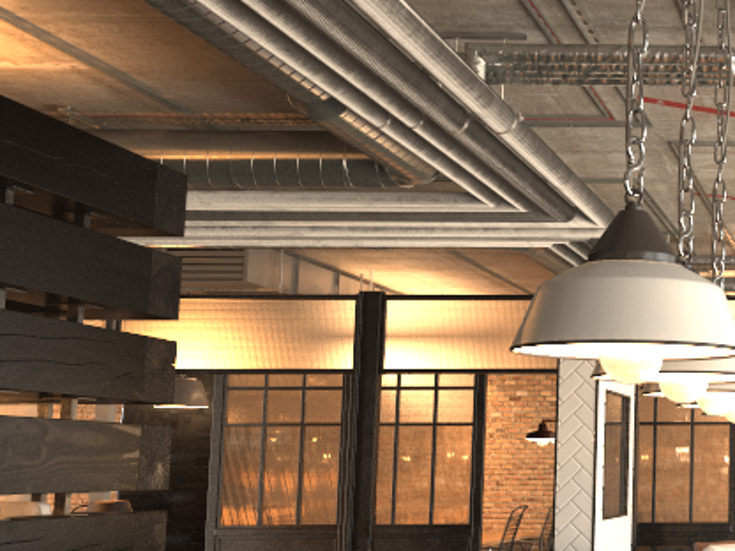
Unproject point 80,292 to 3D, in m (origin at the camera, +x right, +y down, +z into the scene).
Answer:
(-1.06, 0.07, 6.78)

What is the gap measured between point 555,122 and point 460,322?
15.0ft

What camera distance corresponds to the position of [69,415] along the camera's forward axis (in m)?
6.98

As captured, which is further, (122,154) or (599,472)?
(599,472)

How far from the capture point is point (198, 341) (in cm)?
1254

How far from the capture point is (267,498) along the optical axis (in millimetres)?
13321

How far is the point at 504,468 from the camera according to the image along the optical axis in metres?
16.5

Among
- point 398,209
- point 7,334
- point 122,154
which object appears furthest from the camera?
point 398,209

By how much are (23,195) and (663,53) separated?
263cm

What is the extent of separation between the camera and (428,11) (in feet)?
19.4

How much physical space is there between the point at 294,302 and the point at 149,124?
418cm

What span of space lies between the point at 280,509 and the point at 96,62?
6807 millimetres

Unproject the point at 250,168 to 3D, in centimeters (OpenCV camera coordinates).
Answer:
(-51, -51, 779)

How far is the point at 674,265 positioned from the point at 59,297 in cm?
477

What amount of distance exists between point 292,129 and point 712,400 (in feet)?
16.1

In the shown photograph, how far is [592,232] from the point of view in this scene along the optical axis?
8.53 metres

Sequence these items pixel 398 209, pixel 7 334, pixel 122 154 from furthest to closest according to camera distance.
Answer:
pixel 398 209 → pixel 122 154 → pixel 7 334

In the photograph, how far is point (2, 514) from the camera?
23.5ft

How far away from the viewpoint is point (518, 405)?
16.6 metres

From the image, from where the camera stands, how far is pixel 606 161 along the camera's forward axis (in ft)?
27.6

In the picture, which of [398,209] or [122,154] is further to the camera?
[398,209]

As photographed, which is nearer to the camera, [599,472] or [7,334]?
[7,334]

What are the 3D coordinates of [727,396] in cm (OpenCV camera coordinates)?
(82, 29, 352)
